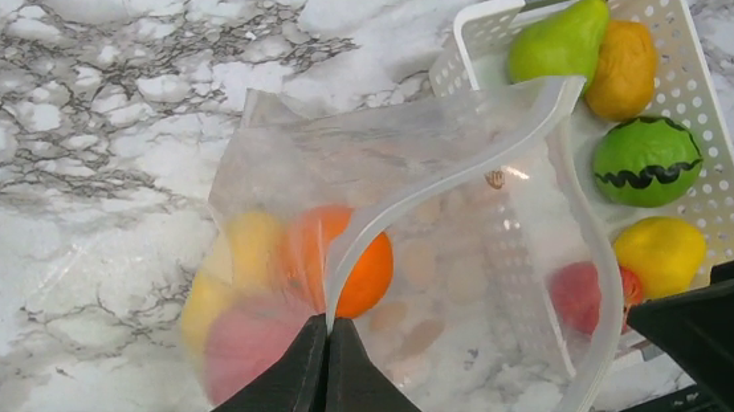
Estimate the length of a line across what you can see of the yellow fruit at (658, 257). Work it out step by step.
True size ≈ 6.5 cm
Opposite edges: (635, 275), (698, 229)
Size in the image = √((698 − 635)² + (275 − 229)²) = 78 px
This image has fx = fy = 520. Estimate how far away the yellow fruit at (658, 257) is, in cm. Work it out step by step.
Distance = focal length × true size / size in the image = 520 × 6.5 / 78 = 43.3 cm
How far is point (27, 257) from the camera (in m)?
0.385
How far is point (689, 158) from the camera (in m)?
0.416
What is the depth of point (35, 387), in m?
0.382
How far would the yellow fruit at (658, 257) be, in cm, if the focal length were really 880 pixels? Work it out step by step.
Distance = focal length × true size / size in the image = 880 × 6.5 / 78 = 73.3 cm
